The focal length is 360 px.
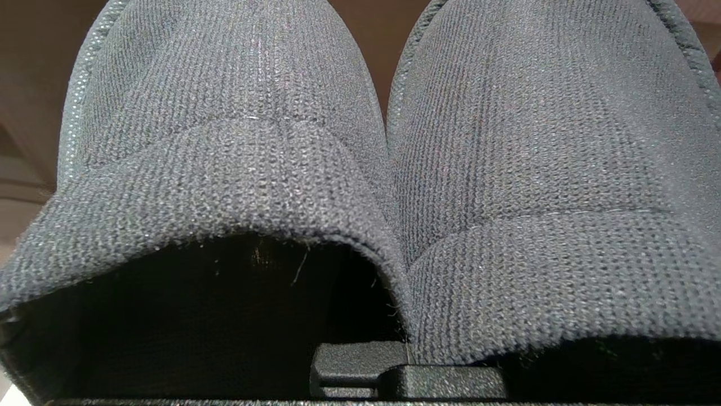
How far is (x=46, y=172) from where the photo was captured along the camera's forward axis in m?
0.833

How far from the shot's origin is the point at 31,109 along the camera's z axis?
74.2cm
